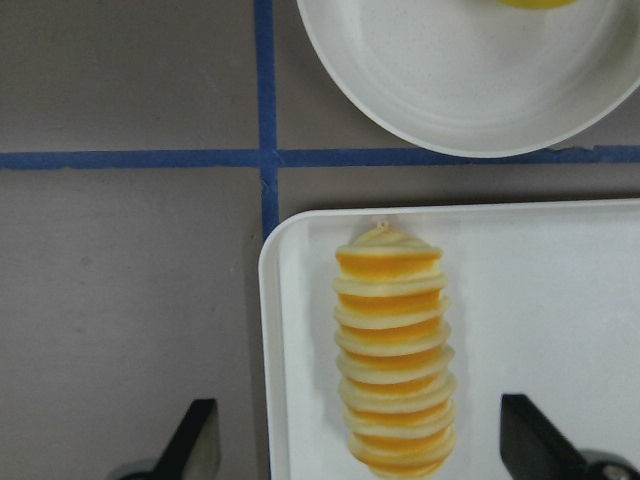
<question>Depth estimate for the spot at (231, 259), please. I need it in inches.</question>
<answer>10.9in</answer>
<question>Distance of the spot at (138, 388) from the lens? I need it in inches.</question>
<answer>11.6in</answer>
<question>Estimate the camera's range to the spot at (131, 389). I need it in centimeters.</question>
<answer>29.6cm</answer>
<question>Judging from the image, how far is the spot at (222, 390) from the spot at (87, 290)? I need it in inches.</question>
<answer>4.1in</answer>
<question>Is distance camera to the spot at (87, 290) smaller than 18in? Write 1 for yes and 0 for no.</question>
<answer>1</answer>
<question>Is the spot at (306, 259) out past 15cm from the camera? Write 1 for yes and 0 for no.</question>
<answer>1</answer>
